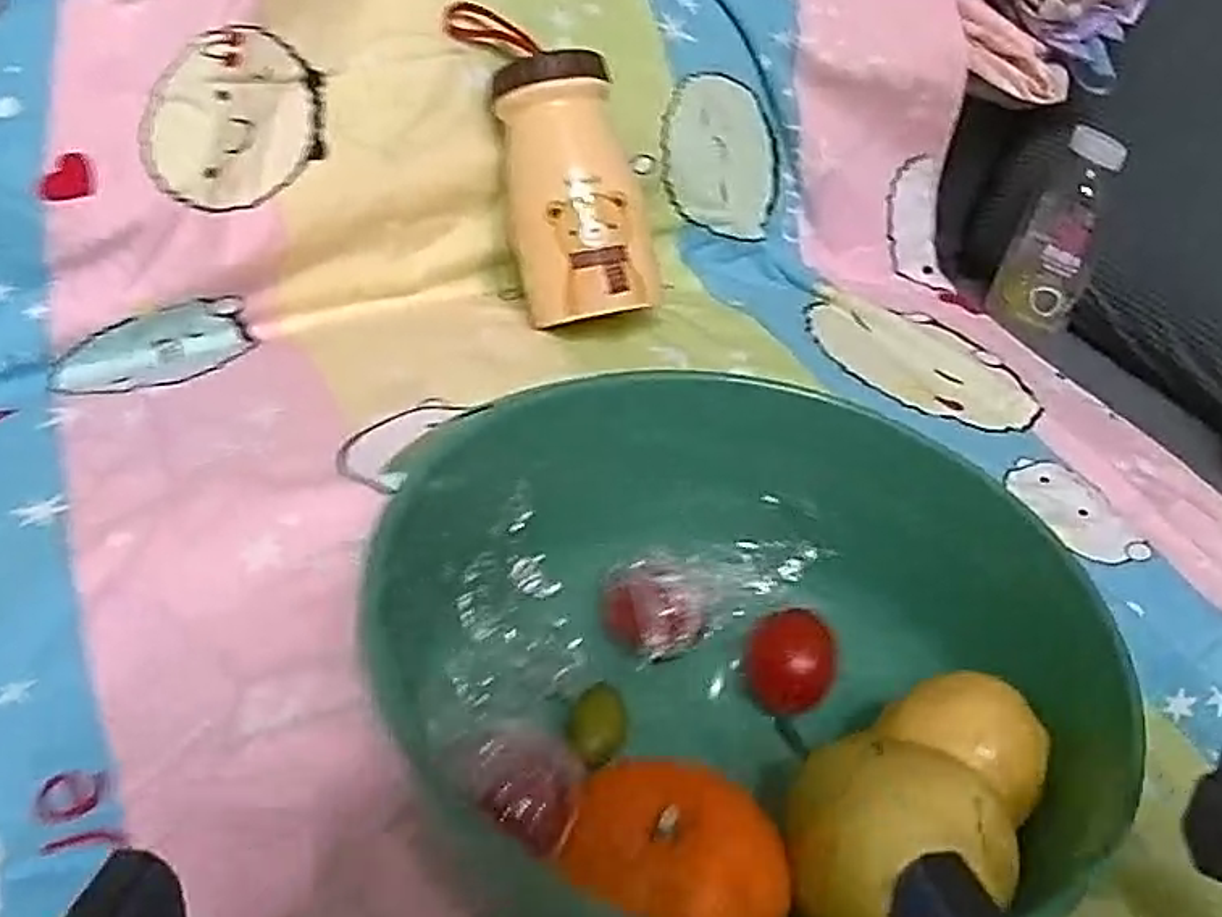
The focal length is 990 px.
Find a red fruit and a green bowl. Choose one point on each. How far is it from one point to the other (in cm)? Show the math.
Red fruit: at (791, 659), depth ≈ 30.3 cm
Green bowl: at (541, 493), depth ≈ 30.6 cm
Difference across the image ≈ 9.4 cm
Depth difference = 30.6 − 30.3 = 0.3 cm
Total distance = √(difference across the image² + depth difference²) = √(9.4² + 0.3²) = 9.4 cm
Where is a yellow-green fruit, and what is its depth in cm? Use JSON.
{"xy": [899, 806], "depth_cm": 20.8}
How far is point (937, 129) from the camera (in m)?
0.598
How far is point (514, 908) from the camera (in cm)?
20.9
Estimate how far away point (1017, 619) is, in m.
0.284
